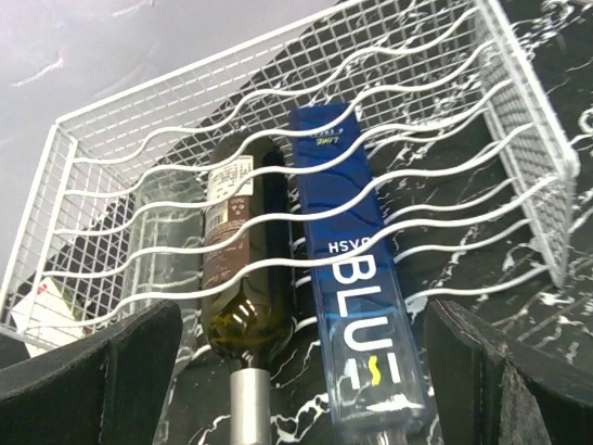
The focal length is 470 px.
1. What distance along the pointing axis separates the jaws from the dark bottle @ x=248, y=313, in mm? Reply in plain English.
For the fingertips to be even with the dark bottle @ x=248, y=313, the arm must advance 109 millimetres.
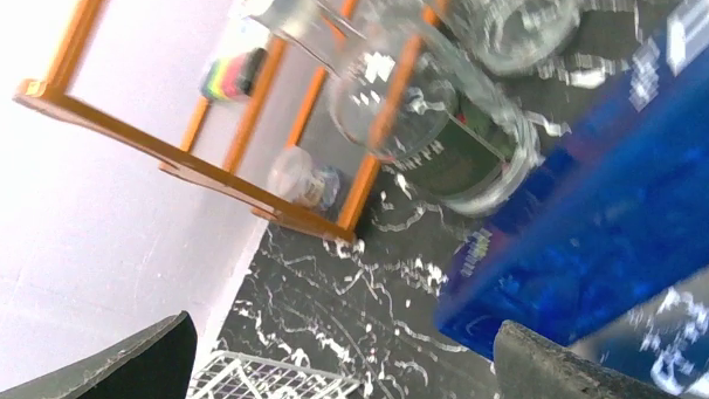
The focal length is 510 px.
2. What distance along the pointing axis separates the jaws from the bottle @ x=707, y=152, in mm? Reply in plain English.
For the fingertips to be even with the bottle @ x=707, y=152, the arm must advance 41 millimetres.
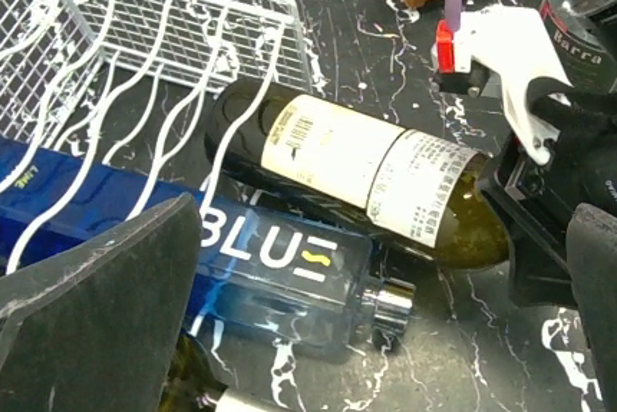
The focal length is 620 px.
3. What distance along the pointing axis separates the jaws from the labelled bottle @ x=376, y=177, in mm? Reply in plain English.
For the fingertips to be even with the labelled bottle @ x=376, y=177, the arm must advance 138 millimetres.
